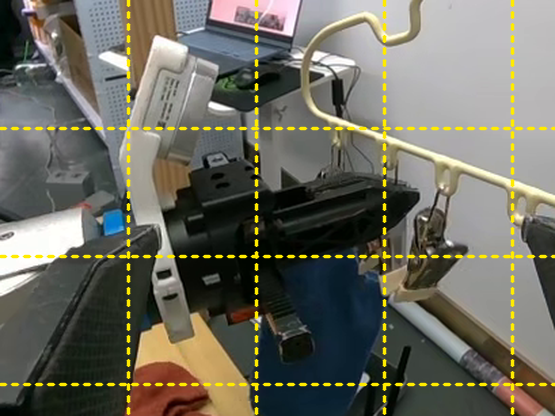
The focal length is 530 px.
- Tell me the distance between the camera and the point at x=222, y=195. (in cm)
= 21
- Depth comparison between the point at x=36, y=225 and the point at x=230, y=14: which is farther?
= point at x=230, y=14
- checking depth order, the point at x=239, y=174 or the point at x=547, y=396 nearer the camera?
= point at x=239, y=174
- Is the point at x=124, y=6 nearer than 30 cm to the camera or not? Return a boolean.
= False
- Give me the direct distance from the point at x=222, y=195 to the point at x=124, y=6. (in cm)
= 26
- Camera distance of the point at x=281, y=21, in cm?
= 120
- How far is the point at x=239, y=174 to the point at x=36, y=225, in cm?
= 8
